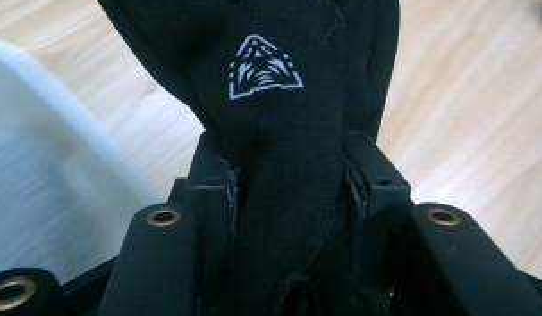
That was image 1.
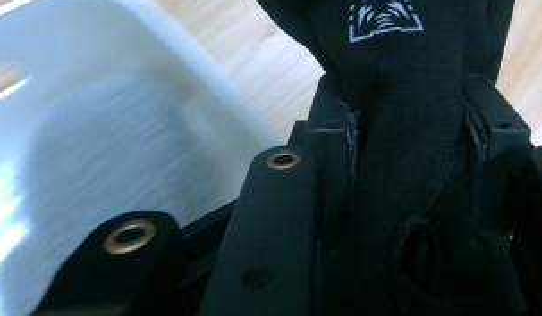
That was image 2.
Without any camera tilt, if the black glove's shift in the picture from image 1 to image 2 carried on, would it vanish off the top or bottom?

top

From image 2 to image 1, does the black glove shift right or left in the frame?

left

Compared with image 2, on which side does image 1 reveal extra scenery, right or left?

right

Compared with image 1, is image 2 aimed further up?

no

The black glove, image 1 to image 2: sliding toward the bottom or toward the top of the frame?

toward the top

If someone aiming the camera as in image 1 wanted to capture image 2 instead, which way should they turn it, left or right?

left

